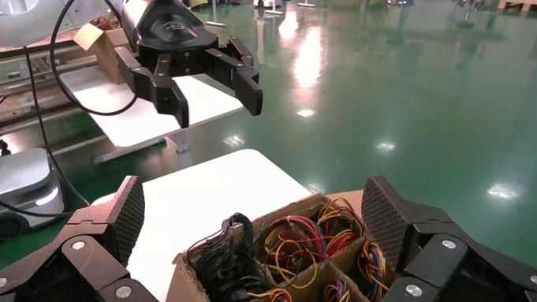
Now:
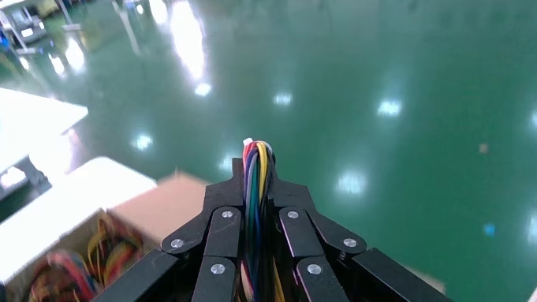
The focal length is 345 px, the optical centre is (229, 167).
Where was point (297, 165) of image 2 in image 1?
hidden
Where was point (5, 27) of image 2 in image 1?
hidden
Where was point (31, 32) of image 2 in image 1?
hidden
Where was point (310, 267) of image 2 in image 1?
on the gripper
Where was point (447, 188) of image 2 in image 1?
out of view
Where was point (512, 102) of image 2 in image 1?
out of view
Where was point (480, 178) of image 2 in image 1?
out of view
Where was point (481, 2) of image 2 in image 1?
out of view
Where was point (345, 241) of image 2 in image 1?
on the gripper
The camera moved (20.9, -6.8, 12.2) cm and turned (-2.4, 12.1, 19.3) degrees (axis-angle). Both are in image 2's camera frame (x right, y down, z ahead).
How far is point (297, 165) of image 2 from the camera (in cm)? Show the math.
In image 1: hidden, so can't triangulate
Depth ≈ 187.6 cm
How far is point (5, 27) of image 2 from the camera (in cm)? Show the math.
In image 1: hidden, so can't triangulate
Depth ≈ 476.6 cm
